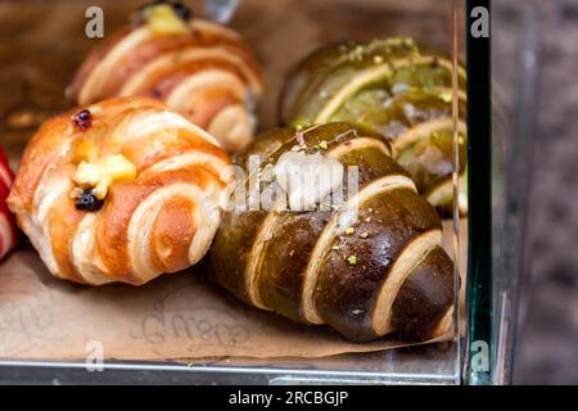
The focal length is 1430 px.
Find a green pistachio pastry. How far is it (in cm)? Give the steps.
Pixel: (388, 105)
Opposite edges: (306, 57), (465, 153)
Apparent size = √((465 - 306)² + (153 - 57)²) = 186 px
True size ≈ 10.2 cm
Distance from the camera = focal length × true size / apparent size = 1430 × 10.2 / 186 = 78.4 cm
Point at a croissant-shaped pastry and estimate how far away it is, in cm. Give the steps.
Pixel: (339, 239)
Opposite edges: (234, 162), (450, 308)
Apparent size = √((450 - 234)² + (308 - 162)²) = 261 px
True size ≈ 12.3 cm
Distance from the camera = focal length × true size / apparent size = 1430 × 12.3 / 261 = 67.4 cm
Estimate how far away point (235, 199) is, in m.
0.699
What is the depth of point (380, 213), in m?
0.672
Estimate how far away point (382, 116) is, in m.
0.764
